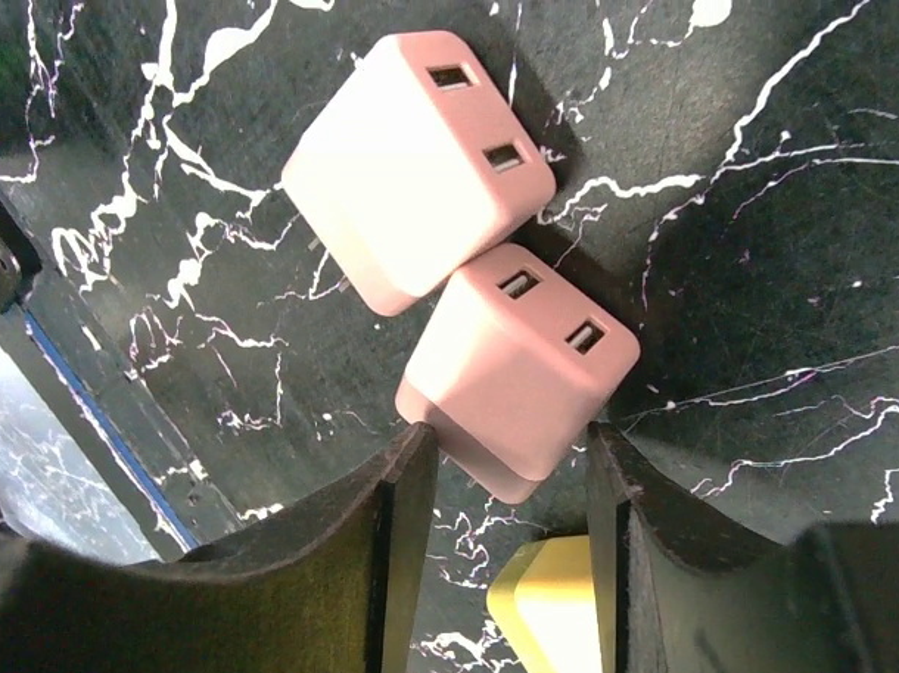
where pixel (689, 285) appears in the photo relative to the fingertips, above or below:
above
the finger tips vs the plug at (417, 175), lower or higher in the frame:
lower
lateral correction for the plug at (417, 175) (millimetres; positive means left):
15
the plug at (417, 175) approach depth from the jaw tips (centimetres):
2.1
